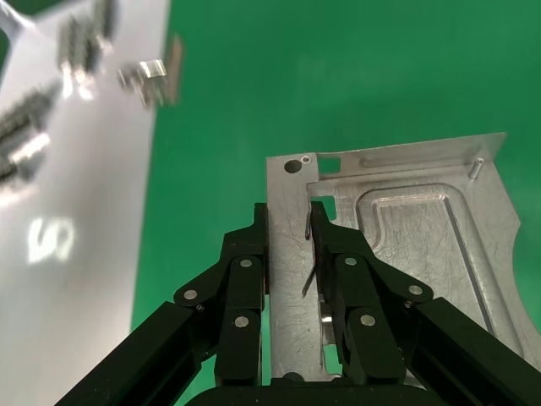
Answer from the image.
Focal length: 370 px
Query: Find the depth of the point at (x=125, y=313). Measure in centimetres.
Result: 34.2
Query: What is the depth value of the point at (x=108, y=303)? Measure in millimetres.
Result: 353
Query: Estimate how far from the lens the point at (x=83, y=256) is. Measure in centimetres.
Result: 38.8
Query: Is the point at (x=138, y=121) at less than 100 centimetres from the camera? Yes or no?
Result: Yes
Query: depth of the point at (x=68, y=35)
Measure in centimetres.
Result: 55.3
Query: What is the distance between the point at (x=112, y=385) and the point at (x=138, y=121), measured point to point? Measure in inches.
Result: 16.1
